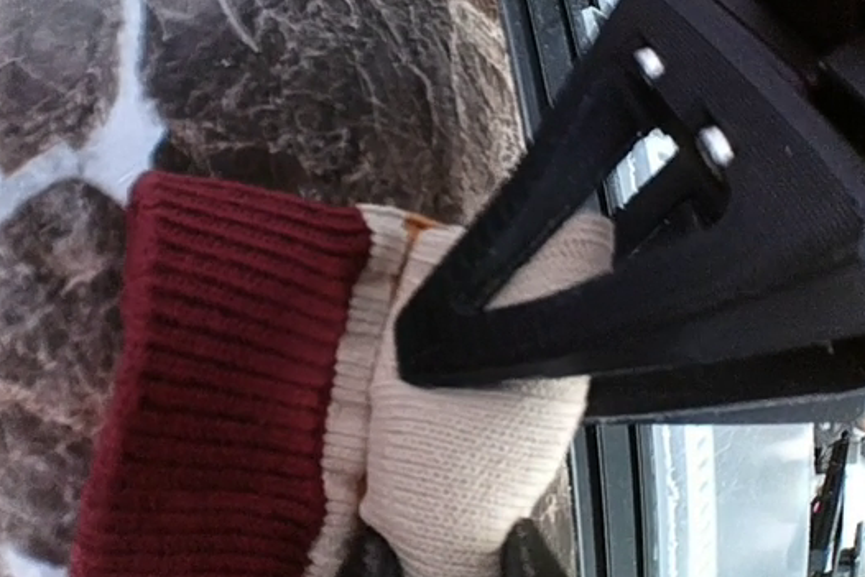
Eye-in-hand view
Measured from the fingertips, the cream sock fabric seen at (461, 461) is 2.3 centimeters away.
